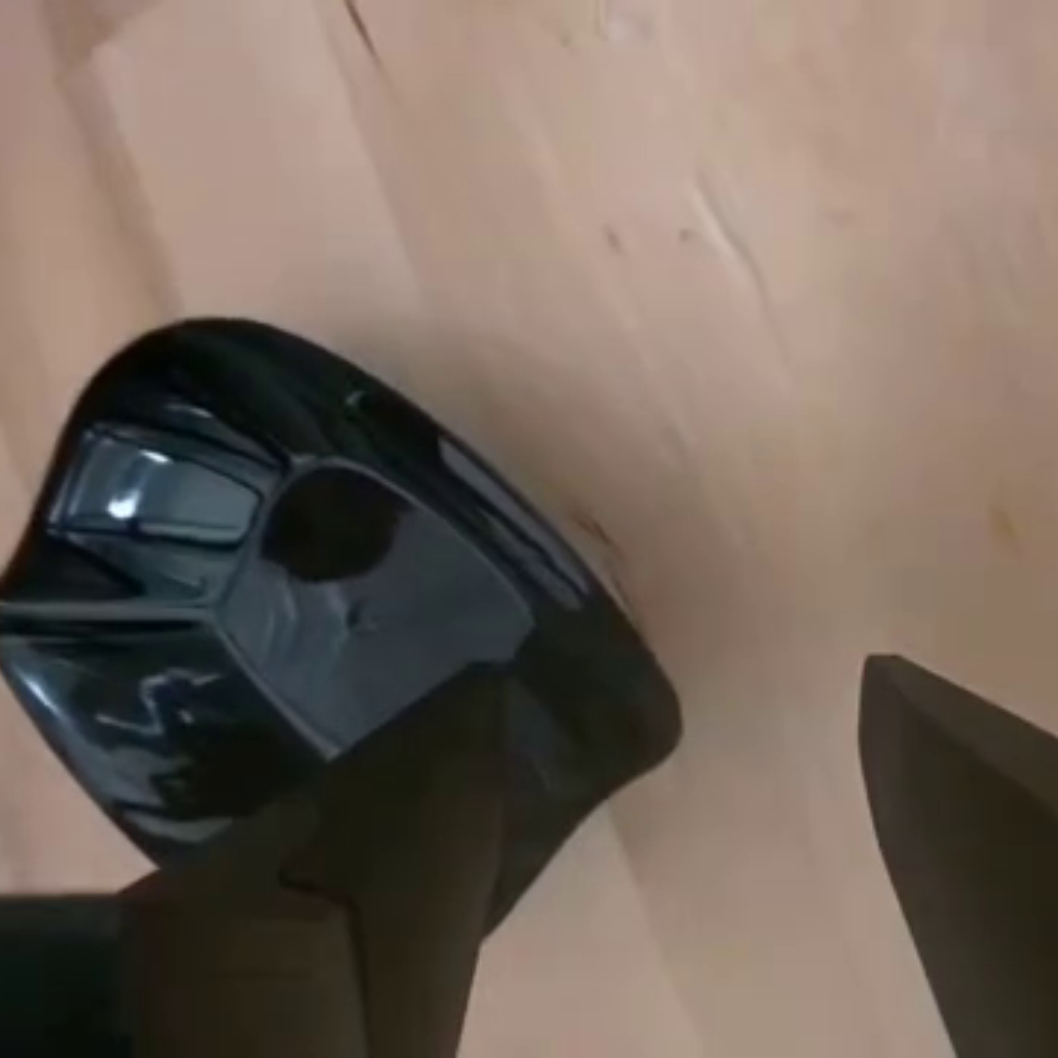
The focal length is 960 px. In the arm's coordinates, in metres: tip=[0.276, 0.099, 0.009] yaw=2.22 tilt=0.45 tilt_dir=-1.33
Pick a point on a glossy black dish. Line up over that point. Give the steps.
Glossy black dish: at (286, 559)
Where the gripper would land: (693, 697)
Error right in the image ≈ -0.046 m
Error up in the image ≈ 0.014 m
Image right, in the arm's axes = (cos(yaw), sin(yaw)) = (cos(2.22), sin(2.22)) = (-0.605, 0.797)
Image up, in the arm's axes = (-sin(yaw), cos(yaw)) = (-0.797, -0.605)
Move = error right × image right + error up × image up = -0.046 × (-0.605, 0.797) + 0.014 × (-0.797, -0.605) = (0.017, -0.045) m
Goal = tip + move = (0.276, 0.099) + (0.017, -0.045) = (0.293, 0.054) m
Length of the move = √(0.017² + (-0.045)²) = 0.048 m
Lined up already (within 0.02 m)? 0.048 ≥ 0.02, so no
